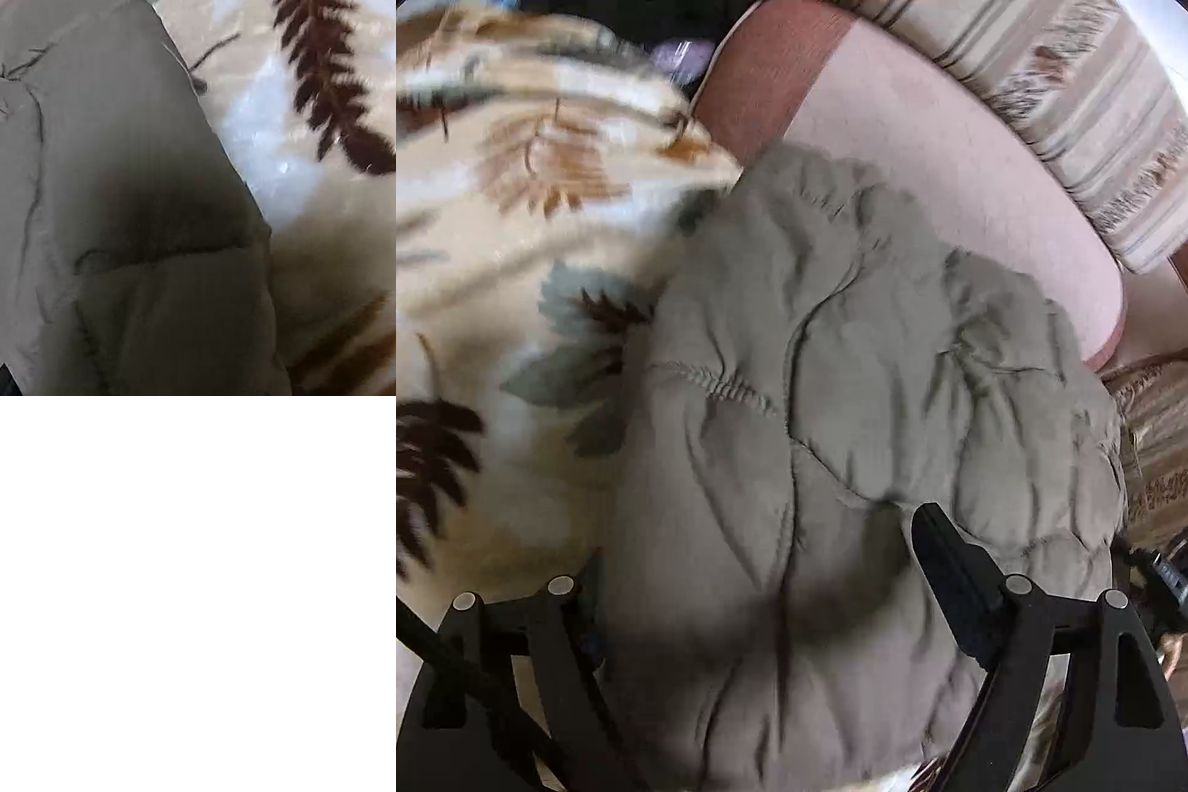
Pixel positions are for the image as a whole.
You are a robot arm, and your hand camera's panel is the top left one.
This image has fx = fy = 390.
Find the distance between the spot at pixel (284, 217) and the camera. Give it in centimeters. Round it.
15
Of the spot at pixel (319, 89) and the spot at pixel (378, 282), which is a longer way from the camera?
spot at pixel (319, 89)
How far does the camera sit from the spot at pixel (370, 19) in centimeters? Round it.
16
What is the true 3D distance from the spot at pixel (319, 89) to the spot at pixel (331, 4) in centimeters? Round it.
5
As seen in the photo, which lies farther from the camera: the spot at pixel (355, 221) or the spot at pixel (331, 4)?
spot at pixel (331, 4)
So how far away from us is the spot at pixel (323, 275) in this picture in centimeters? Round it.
13
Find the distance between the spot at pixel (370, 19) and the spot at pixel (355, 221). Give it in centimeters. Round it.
10
